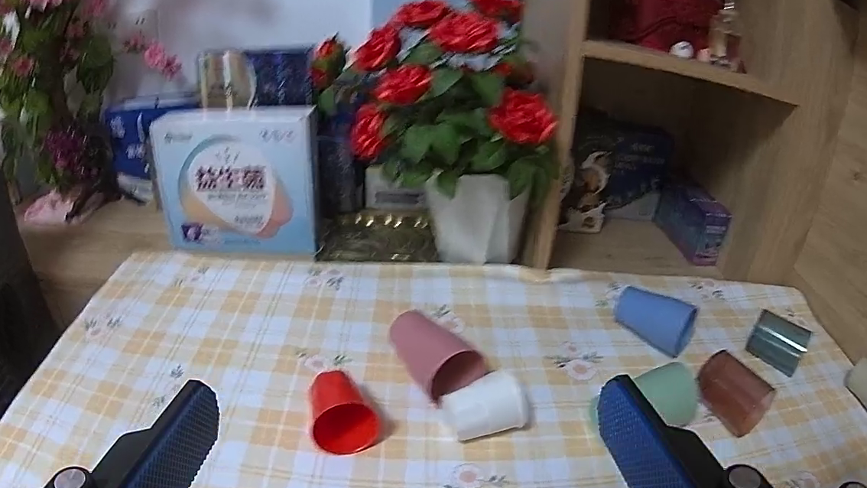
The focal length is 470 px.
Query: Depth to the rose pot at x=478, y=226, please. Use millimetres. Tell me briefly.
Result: Along the camera's viewing axis, the rose pot at x=478, y=226 is 668 millimetres out.
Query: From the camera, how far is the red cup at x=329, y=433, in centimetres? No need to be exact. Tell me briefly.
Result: Relative to the camera, the red cup at x=329, y=433 sits at a depth of 43 centimetres.
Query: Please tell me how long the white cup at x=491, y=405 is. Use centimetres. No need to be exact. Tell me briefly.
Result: The longest side of the white cup at x=491, y=405 is approximately 8 centimetres.
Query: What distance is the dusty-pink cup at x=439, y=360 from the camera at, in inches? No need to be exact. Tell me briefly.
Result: The camera sees the dusty-pink cup at x=439, y=360 at a depth of 18 inches.
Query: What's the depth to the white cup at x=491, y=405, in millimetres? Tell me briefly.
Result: The depth of the white cup at x=491, y=405 is 416 millimetres.
